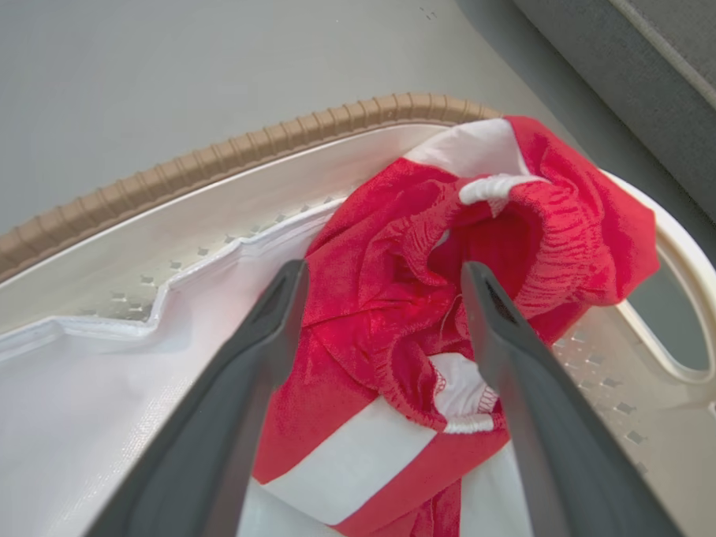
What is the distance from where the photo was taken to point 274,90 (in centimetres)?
33.6

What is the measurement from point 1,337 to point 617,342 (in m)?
0.24

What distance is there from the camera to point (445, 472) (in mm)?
183

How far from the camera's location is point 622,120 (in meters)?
0.34

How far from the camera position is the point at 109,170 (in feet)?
0.96

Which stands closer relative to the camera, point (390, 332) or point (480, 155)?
point (480, 155)

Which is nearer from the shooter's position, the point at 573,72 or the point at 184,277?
the point at 184,277

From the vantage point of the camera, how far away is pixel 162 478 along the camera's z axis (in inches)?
2.22

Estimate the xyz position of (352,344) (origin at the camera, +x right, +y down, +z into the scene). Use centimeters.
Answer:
(-0.2, 3.6, 18.4)

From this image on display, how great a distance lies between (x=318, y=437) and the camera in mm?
189

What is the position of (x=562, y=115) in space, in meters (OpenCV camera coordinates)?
(0.210, -0.157, 0.379)

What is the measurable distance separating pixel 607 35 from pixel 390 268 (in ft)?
0.87

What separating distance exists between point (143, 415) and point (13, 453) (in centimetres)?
5.1

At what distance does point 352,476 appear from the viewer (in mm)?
188

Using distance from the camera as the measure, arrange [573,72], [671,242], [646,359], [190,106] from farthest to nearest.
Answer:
1. [573,72]
2. [190,106]
3. [646,359]
4. [671,242]

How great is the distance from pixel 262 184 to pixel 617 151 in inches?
14.06

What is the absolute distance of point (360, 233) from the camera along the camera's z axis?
17.5 cm
